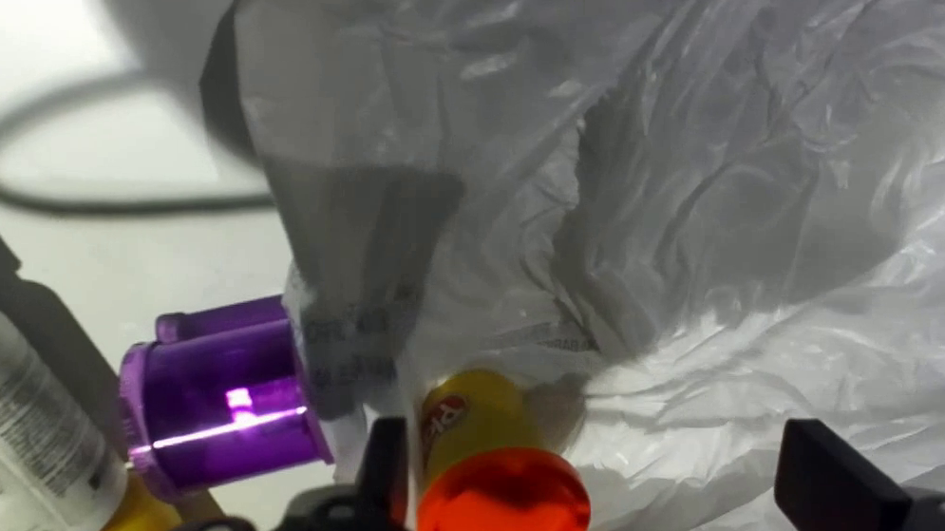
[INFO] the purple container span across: 46 millimeters.
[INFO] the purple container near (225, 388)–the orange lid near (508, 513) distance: 86 millimeters.
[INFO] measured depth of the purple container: 186 millimeters.
